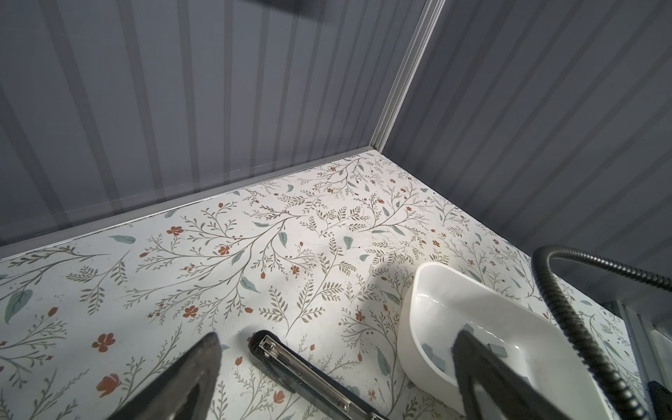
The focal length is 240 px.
If the grey strip at column 89, row 120 were picked up and set down at the white bowl at column 449, row 302, it would have traveled across the image to the right.
The vertical direction in the picture that takes the white bowl at column 449, row 302 to the grey strip at column 89, row 120 is up.
